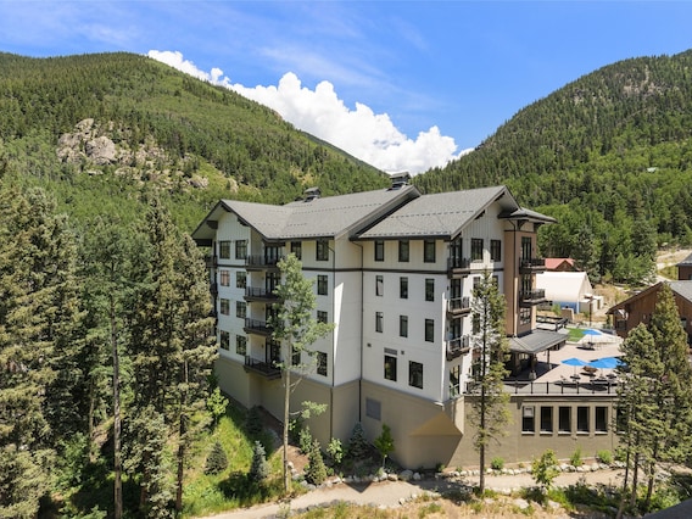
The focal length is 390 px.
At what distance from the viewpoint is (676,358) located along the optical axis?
2016 cm

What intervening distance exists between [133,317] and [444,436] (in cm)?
2037

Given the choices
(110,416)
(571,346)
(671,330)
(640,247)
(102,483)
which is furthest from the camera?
(640,247)

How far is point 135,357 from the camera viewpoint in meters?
20.8

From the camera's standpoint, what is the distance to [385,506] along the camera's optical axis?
22.0 m

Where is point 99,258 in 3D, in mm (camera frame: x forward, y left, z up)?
(21039, 13431, 26)

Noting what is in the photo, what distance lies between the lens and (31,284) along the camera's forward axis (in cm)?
2198

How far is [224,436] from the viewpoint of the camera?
28595 millimetres

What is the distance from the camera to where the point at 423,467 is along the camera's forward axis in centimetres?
2498

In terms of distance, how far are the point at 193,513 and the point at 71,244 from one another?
1794 cm

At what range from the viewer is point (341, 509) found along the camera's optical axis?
21.7 metres

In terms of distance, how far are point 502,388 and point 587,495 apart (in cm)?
798

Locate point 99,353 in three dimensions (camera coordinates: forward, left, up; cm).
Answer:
(2636, 1683, -645)

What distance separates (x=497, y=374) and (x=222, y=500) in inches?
714

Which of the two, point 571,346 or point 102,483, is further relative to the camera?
point 571,346

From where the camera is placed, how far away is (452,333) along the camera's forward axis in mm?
23979

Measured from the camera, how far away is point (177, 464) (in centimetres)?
2189

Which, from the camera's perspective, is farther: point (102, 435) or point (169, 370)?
point (102, 435)

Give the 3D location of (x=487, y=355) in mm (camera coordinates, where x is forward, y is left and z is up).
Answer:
(24729, -9017, -6087)

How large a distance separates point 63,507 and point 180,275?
15997 mm

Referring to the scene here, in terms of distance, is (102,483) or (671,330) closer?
(671,330)

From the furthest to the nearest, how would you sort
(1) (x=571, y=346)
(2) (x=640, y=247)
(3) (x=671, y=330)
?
(2) (x=640, y=247), (1) (x=571, y=346), (3) (x=671, y=330)

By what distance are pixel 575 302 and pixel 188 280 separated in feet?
179
